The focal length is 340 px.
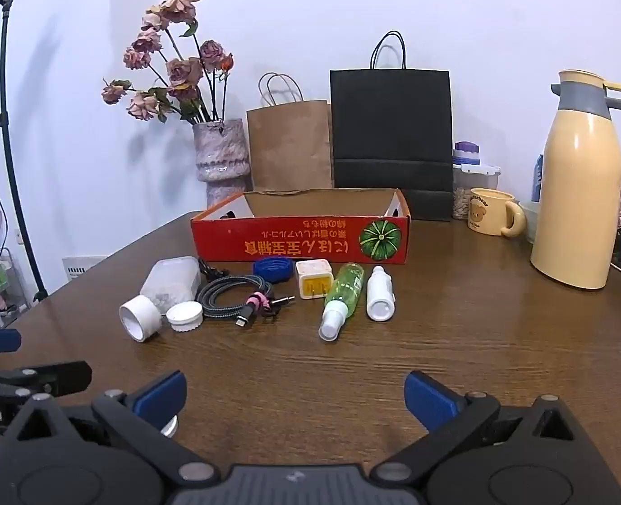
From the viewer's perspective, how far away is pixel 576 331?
285 mm

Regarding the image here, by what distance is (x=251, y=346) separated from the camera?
309 mm

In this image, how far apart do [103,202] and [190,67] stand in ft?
2.224

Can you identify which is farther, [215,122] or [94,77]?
[94,77]

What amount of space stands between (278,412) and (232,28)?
908 mm

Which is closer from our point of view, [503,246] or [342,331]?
[342,331]

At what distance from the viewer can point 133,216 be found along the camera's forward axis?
102.4cm

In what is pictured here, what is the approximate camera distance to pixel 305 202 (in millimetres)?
698

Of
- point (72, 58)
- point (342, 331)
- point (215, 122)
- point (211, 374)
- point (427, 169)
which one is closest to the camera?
point (211, 374)

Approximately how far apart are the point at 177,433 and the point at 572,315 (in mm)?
440

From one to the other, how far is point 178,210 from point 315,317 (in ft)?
2.534

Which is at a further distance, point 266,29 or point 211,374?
point 266,29

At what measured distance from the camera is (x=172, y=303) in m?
0.367

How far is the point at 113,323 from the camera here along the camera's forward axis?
0.361m

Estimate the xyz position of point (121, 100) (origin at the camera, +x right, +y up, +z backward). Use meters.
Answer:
(-0.600, 0.514, -0.883)

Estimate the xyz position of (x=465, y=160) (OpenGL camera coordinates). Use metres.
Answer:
(0.331, 0.204, -0.647)

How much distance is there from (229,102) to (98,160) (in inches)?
21.70

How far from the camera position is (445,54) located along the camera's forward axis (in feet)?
2.163

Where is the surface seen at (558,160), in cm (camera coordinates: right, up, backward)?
(34.8, 14.2, -36.5)

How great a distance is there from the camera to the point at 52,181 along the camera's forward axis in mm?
1063

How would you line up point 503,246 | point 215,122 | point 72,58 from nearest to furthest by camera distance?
point 503,246 → point 215,122 → point 72,58

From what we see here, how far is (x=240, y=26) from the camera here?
73.4 centimetres

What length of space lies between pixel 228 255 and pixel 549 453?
1.652 ft
